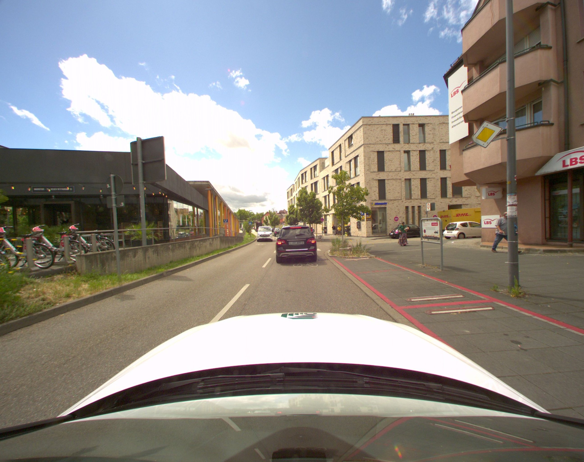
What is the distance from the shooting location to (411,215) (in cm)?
2678

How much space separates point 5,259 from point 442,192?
33.1 metres

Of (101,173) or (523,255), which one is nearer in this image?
(523,255)

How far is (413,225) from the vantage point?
23.7m

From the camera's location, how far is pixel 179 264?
9.59 metres

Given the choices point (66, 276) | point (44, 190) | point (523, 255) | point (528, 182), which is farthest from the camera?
point (44, 190)

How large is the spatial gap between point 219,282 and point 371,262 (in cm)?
586

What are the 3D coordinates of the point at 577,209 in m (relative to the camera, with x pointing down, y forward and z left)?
(-0.74, 8.06, -10.38)

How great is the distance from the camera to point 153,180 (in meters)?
9.13

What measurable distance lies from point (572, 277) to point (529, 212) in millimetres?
5917

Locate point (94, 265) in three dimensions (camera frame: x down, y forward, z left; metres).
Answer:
(1.02, 6.35, 5.85)

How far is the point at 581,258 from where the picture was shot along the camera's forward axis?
668 cm

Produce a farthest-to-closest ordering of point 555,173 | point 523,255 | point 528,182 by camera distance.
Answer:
point 528,182 > point 555,173 > point 523,255

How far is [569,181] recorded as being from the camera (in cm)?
814

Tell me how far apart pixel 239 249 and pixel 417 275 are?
13033mm

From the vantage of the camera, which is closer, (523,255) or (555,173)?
(523,255)

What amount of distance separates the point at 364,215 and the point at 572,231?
60.9 feet

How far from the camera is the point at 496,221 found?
28.8 ft

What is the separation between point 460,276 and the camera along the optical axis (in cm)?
574

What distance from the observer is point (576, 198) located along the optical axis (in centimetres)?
822

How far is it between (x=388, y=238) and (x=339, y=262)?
55.6 feet

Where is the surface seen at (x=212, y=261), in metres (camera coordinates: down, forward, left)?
(1.55, 10.65, 4.09)

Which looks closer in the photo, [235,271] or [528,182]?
[235,271]
